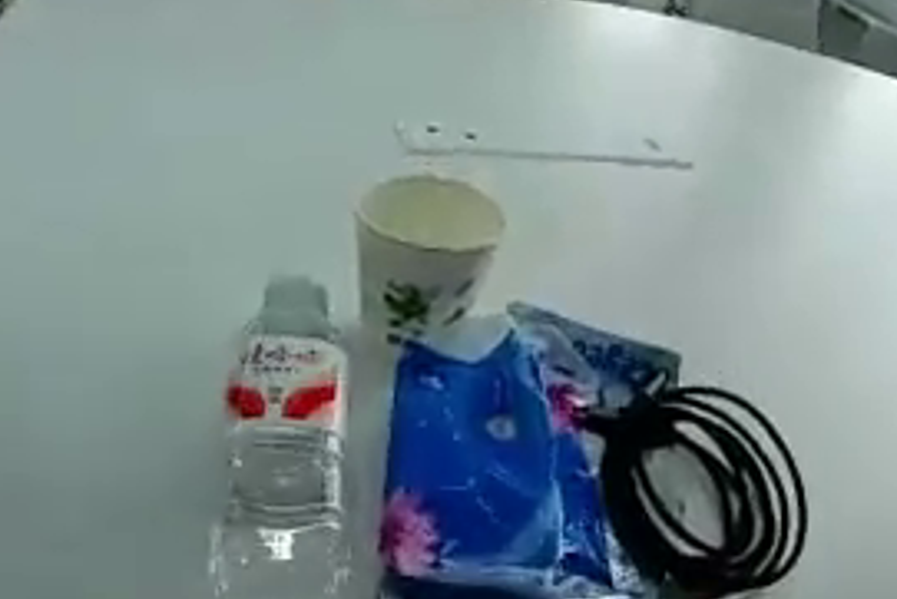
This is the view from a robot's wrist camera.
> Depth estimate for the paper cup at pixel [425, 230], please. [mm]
Roughly 346mm from the viewpoint.
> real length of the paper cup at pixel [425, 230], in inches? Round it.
I'd put the paper cup at pixel [425, 230] at 3in.
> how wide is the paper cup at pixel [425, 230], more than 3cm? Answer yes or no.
Yes.
